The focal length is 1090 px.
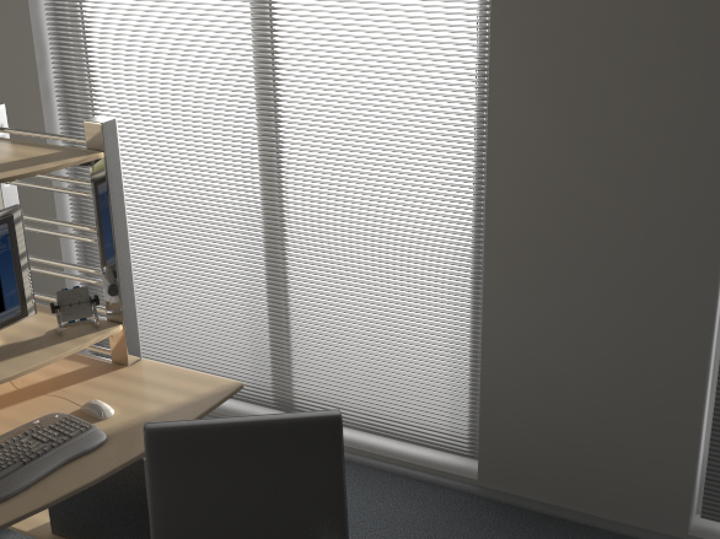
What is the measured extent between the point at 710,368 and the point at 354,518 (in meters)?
1.40

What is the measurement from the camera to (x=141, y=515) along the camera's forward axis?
3.52 m

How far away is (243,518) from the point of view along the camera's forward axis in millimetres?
2654

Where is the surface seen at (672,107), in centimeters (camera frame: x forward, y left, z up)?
(337, -97, 50)

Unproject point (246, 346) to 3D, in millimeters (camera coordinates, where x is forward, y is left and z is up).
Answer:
(4615, 482, -328)

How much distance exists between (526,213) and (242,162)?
47.1 inches

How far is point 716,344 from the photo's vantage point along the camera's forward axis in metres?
3.71

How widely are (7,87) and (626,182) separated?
2666mm

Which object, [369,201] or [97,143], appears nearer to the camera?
[97,143]

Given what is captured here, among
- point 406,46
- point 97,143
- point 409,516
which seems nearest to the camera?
point 97,143

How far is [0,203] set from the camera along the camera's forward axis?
3673 millimetres

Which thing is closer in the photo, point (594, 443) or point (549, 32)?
point (549, 32)

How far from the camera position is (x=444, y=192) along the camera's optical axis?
12.9 feet

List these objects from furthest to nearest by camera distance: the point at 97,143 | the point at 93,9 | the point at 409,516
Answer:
the point at 93,9
the point at 409,516
the point at 97,143

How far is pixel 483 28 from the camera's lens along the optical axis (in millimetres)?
3634

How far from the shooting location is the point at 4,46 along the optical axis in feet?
15.1

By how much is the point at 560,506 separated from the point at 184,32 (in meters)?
2.31

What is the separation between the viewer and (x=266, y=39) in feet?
13.3

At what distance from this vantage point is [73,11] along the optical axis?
14.5ft

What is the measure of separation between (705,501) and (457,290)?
3.79ft

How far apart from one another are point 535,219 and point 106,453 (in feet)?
5.29

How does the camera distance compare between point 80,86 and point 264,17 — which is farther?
point 80,86

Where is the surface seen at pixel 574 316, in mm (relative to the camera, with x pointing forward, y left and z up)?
(3768, -742, -162)
